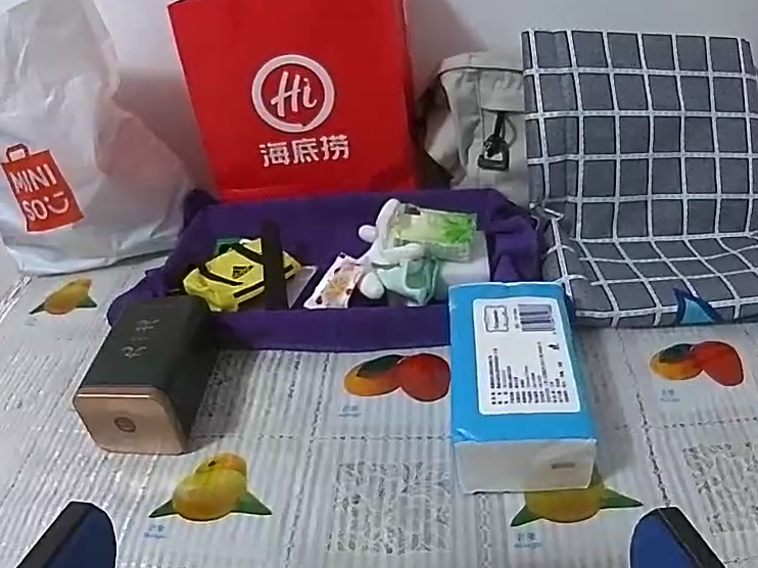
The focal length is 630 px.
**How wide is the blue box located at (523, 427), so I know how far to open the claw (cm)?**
Close to 8.7 centimeters.

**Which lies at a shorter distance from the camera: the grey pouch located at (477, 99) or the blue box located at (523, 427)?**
Going with the blue box.

